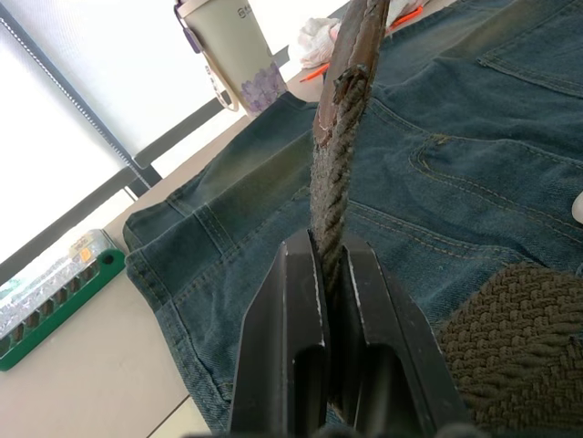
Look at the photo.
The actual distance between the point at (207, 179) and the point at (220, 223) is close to 12.2 cm.
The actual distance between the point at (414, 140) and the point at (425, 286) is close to 13.3 cm.
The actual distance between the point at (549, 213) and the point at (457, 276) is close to 5.2 cm.
